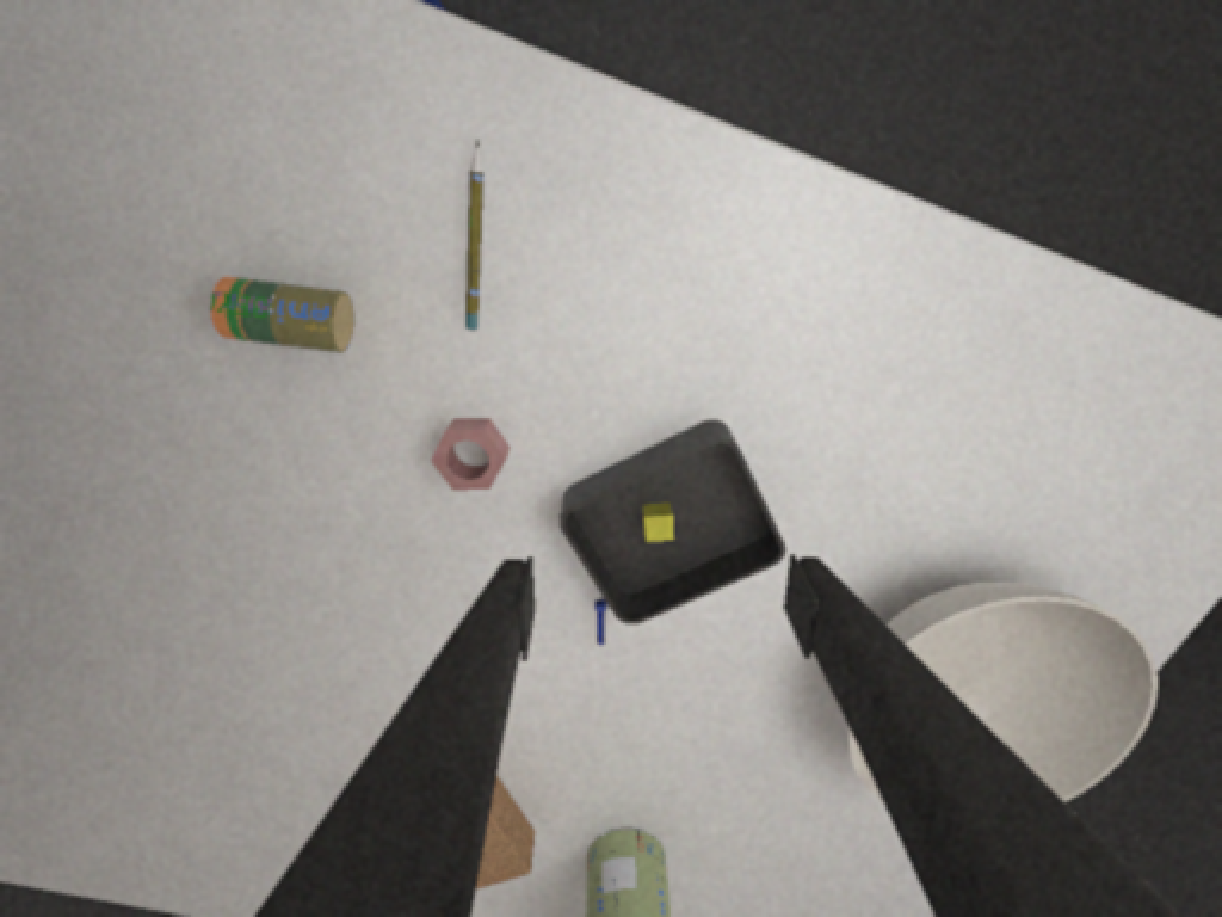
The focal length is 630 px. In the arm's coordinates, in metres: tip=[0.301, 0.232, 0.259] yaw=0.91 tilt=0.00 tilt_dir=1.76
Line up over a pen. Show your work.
Pen: at (473, 239)
Where the gripper would land: (627, 363)
Error right in the picture ≈ -0.083 m
Error up in the picture ≈ 0.069 m
Picture right, in the arm's axes = (cos(yaw), sin(yaw)) = (cos(0.91), sin(0.91)) = (0.614, 0.790)
Picture up, in the arm's axes = (-sin(yaw), cos(yaw)) = (-0.790, 0.614)
Move = error right * picture right + error up * picture up = -0.083 * (0.614, 0.790) + 0.069 * (-0.790, 0.614) = (-0.105, -0.023) m
Target = tip + move = (0.301, 0.232) + (-0.105, -0.023) = (0.196, 0.209) m
Length of the move = sqrt((-0.105)^2 + (-0.023)^2) = 0.107 m
Lined up before moving (within 0.02 m)? 0.107 >= 0.02, so no
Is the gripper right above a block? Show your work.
Block: at (657, 521)
Where the gripper would land: (627, 363)
Error right in the picture ≈ 0.018 m
Error up in the picture ≈ -0.093 m
Picture right, in the arm's axes = (cos(yaw), sin(yaw)) = (cos(0.91), sin(0.91)) = (0.614, 0.790)
Picture up, in the arm's axes = (-sin(yaw), cos(yaw)) = (-0.790, 0.614)
Move = error right * picture right + error up * picture up = 0.018 * (0.614, 0.790) + (-0.093) * (-0.790, 0.614) = (0.085, -0.043) m
Target = tip + move = (0.301, 0.232) + (0.085, -0.043) = (0.386, 0.189) m
Length of the move = sqrt(0.085^2 + (-0.043)^2) = 0.095 m
Lined up (within 0.02 m)? 0.095 >= 0.02, so no
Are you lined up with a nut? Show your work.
Nut: at (464, 471)
Where the gripper would land: (627, 363)
Error right in the picture ≈ -0.099 m
Error up in the picture ≈ -0.063 m
Picture right, in the arm's axes = (cos(yaw), sin(yaw)) = (cos(0.91), sin(0.91)) = (0.614, 0.790)
Picture up, in the arm's axes = (-sin(yaw), cos(yaw)) = (-0.790, 0.614)
Move = error right * picture right + error up * picture up = -0.099 * (0.614, 0.790) + (-0.063) * (-0.790, 0.614) = (-0.011, -0.117) m
Target = tip + move = (0.301, 0.232) + (-0.011, -0.117) = (0.290, 0.115) m
Length of the move = sqrt((-0.011)^2 + (-0.117)^2) = 0.118 m
Lined up (within 0.02 m)? 0.118 >= 0.02, so no
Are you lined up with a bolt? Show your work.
Bolt: at (600, 622)
Where the gripper would land: (627, 363)
Error right in the picture ≈ -0.018 m
Error up in the picture ≈ -0.179 m
Picture right, in the arm's axes = (cos(yaw), sin(yaw)) = (cos(0.91), sin(0.91)) = (0.614, 0.790)
Picture up, in the arm's axes = (-sin(yaw), cos(yaw)) = (-0.790, 0.614)
Move = error right * picture right + error up * picture up = -0.018 * (0.614, 0.790) + (-0.179) * (-0.790, 0.614) = (0.130, -0.124) m
Target = tip + move = (0.301, 0.232) + (0.130, -0.124) = (0.431, 0.108) m
Length of the move = sqrt(0.130^2 + (-0.124)^2) = 0.180 m
Lined up (within 0.02 m)? 0.180 >= 0.02, so no
